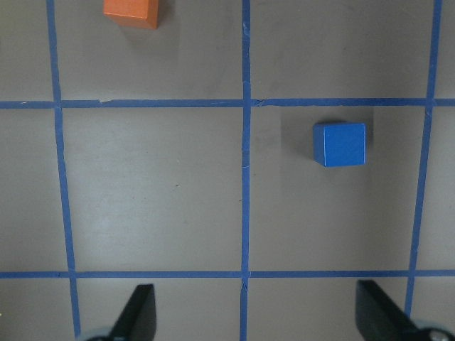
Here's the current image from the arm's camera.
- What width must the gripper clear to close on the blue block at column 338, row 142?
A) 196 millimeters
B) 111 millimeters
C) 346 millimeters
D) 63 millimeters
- D)
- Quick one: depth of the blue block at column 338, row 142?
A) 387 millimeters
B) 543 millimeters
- A)
